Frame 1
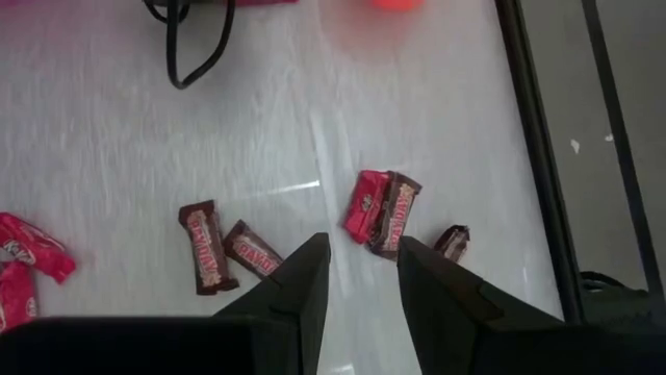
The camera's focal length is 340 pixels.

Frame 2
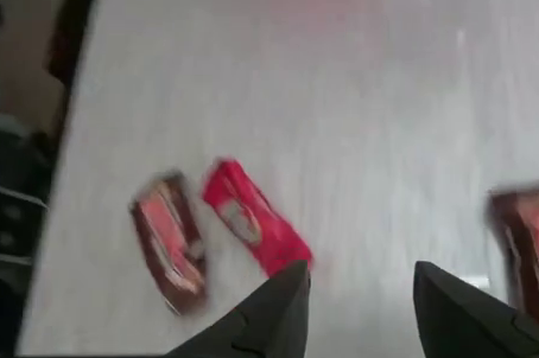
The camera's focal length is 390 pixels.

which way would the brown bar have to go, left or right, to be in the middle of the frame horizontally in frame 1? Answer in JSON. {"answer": "right"}
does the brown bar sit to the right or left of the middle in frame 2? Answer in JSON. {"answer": "right"}
